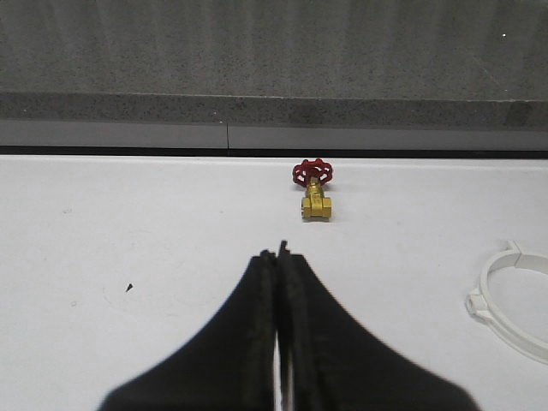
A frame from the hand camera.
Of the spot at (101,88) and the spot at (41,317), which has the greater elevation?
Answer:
the spot at (101,88)
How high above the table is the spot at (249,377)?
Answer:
about 285 mm
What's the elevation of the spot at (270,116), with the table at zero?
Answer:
about 68 mm
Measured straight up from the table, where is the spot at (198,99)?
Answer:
about 91 mm
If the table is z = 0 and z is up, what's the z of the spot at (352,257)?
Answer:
about 0 mm
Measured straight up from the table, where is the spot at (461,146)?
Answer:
about 19 mm
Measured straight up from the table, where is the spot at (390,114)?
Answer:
about 75 mm
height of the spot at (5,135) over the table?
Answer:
about 27 mm
